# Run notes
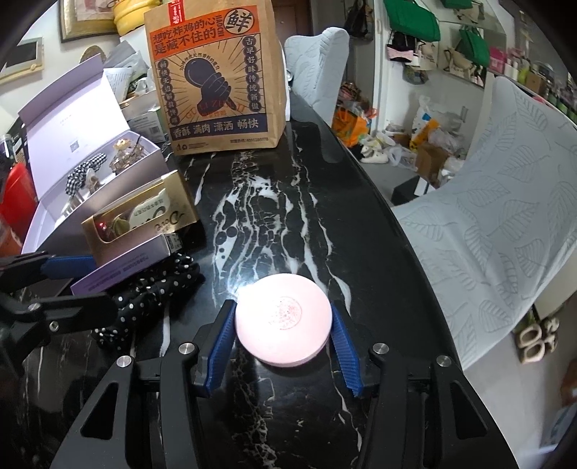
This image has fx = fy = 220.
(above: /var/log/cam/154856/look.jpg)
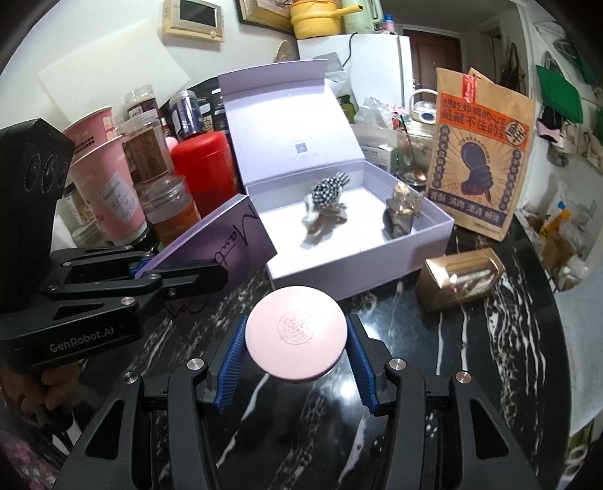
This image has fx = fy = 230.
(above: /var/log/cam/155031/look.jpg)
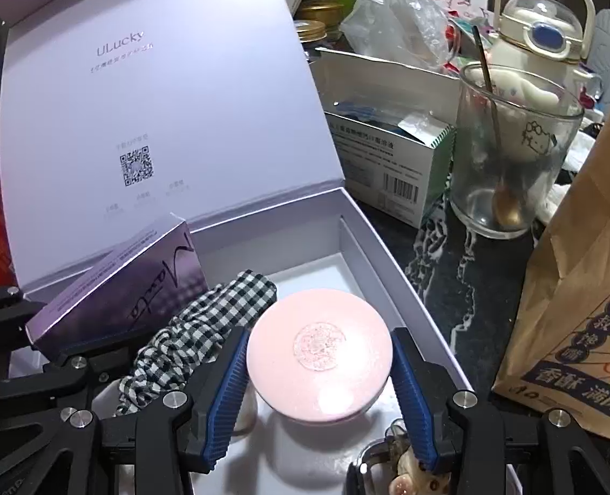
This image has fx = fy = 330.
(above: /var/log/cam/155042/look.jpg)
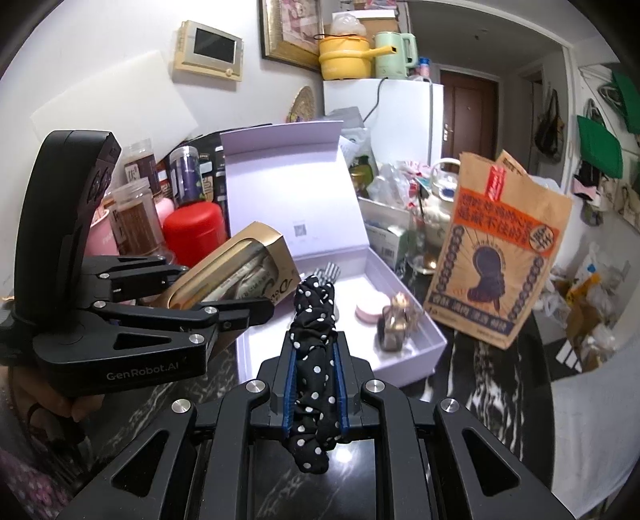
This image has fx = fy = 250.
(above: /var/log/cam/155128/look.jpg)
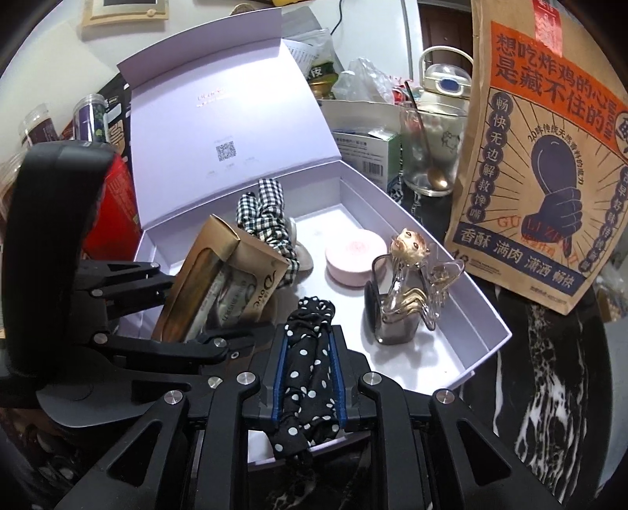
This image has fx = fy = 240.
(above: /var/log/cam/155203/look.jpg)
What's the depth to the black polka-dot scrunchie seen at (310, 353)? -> 10.9cm
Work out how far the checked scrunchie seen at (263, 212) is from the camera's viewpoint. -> 18.0cm
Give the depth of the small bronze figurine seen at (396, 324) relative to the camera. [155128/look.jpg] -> 27.4cm
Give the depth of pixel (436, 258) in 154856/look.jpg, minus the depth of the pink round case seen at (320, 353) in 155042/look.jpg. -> 34.1cm
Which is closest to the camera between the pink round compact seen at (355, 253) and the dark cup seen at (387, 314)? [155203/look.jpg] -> The dark cup
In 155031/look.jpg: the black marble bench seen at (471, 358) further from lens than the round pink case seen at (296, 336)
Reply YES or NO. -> YES
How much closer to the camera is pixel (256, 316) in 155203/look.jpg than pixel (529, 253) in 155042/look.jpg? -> 6.1cm
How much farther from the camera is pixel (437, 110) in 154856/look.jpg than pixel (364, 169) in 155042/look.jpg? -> 104.2cm
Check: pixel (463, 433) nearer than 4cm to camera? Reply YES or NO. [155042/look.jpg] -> NO
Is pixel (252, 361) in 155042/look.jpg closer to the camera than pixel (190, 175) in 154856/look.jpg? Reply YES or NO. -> YES
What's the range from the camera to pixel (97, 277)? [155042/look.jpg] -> 11.8cm
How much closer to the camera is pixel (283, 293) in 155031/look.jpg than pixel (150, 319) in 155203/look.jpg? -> 5.2cm
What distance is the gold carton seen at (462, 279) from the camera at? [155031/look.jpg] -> 18.5cm
